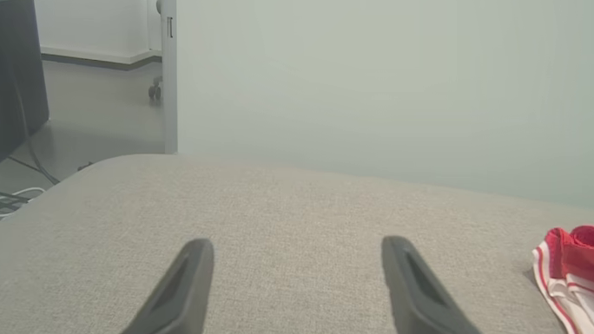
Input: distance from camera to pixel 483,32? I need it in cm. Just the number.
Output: 76.9
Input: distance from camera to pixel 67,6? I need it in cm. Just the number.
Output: 278.9
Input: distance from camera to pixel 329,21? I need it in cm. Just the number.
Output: 79.3
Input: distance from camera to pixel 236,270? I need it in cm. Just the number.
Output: 32.4
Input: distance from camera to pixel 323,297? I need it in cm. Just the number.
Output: 30.2
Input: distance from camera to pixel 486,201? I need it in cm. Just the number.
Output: 50.7
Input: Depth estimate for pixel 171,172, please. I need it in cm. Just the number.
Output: 51.1
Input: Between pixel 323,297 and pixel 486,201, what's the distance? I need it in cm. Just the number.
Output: 29.9
